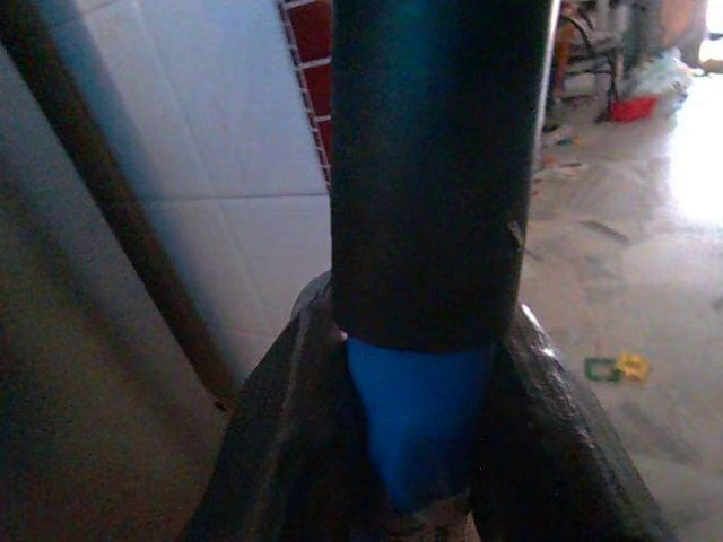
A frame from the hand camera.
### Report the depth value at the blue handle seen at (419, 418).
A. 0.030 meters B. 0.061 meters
B. 0.061 meters

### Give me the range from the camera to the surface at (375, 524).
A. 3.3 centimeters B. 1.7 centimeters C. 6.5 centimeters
C. 6.5 centimeters

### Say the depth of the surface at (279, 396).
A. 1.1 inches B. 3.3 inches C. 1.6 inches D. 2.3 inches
D. 2.3 inches

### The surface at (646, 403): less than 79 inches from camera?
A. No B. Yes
B. Yes

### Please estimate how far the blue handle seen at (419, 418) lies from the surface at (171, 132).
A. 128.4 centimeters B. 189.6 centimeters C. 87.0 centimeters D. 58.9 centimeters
D. 58.9 centimeters

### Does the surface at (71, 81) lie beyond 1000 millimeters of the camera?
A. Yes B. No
B. No

